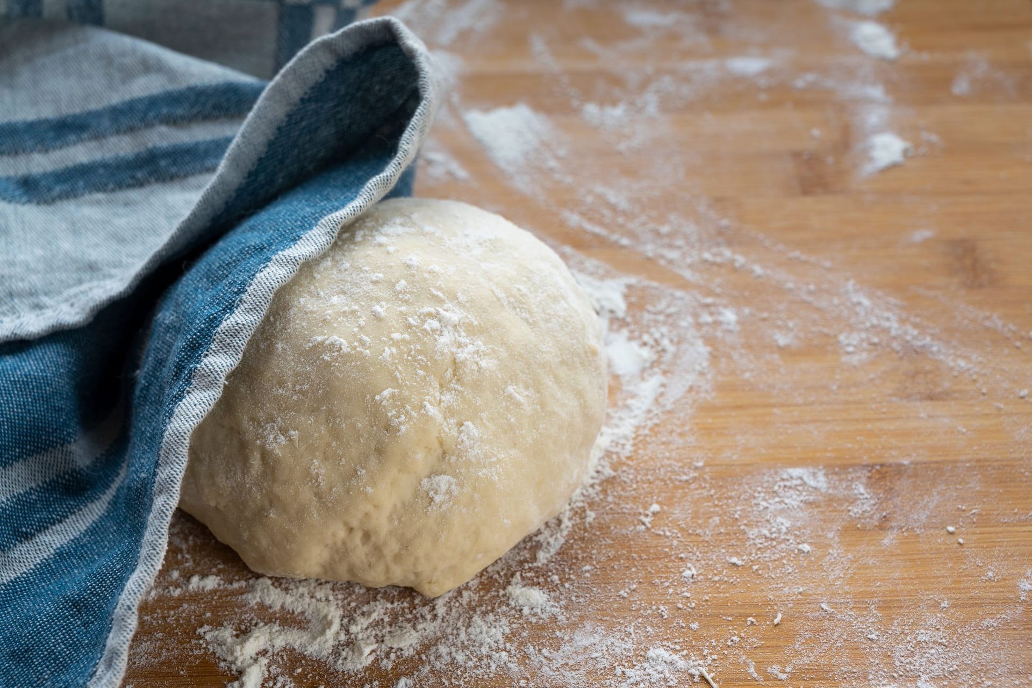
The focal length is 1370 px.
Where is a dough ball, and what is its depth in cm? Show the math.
Pixel: (406, 403)
Endpoints: (226, 543), (567, 273)
Apparent size = sqrt((567 - 226)**2 + (543 - 273)**2) = 435 px
Physical size ~ 16.5 cm
Distance from the camera = focal length * physical size / apparent size = 1370 * 16.5 / 435 = 52.0 cm
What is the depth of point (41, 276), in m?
0.59
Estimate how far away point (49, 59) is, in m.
0.68
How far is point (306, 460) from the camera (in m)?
0.51
